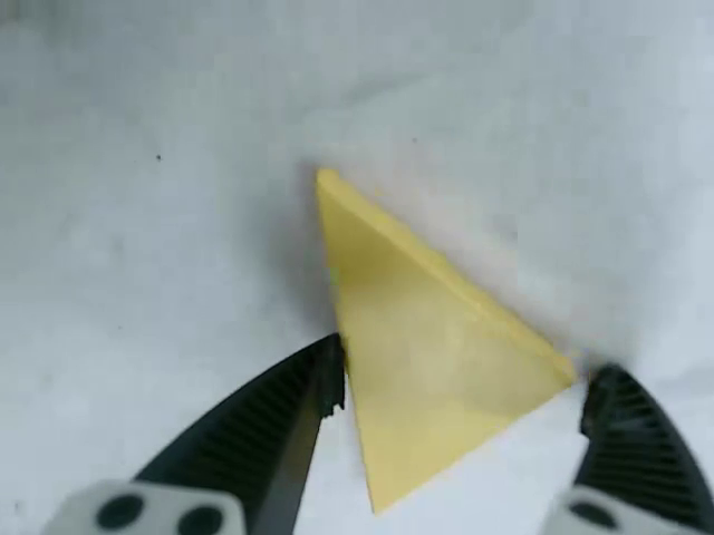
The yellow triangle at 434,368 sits 0.118 m from the camera.
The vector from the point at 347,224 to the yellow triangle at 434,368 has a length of 0.041 m.
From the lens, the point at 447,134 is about 0.093 m away.
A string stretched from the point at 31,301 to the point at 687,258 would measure 0.153 m.
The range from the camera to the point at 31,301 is 0.130 m.
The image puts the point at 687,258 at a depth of 0.097 m.
